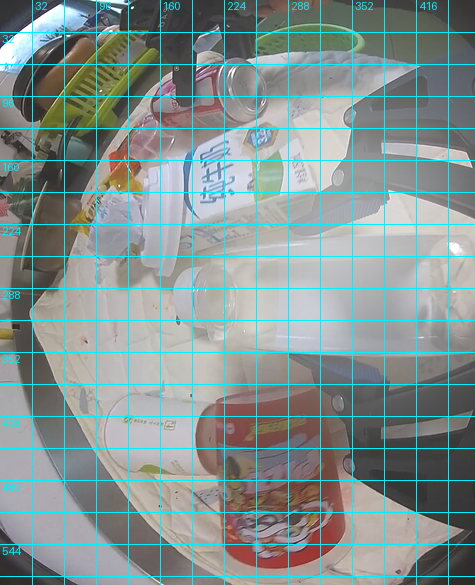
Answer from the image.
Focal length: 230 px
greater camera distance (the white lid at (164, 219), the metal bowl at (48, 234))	the metal bowl
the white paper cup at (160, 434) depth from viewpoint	11.1 centimetres
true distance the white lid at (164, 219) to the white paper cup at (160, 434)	13.2 centimetres
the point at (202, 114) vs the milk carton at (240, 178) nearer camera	the milk carton at (240, 178)
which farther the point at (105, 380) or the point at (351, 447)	the point at (105, 380)
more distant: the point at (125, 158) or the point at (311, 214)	the point at (125, 158)
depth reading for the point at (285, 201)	10.4 centimetres
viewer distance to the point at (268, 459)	7.3 centimetres
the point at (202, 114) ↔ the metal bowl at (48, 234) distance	32.8 centimetres
